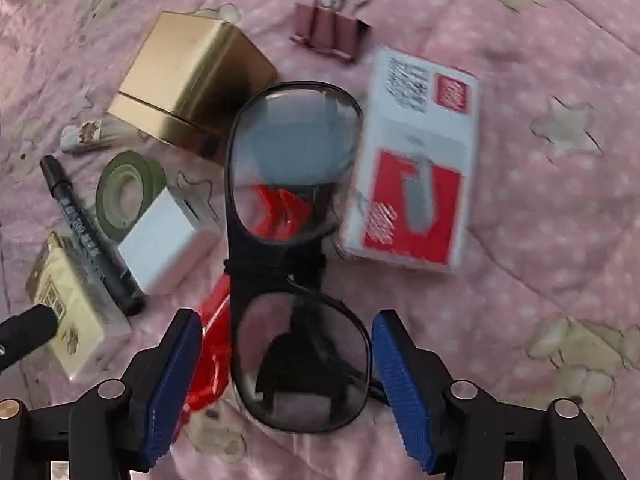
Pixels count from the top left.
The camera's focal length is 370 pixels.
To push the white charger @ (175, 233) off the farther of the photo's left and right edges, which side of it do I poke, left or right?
left

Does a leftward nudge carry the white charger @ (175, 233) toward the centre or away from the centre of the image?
away from the centre

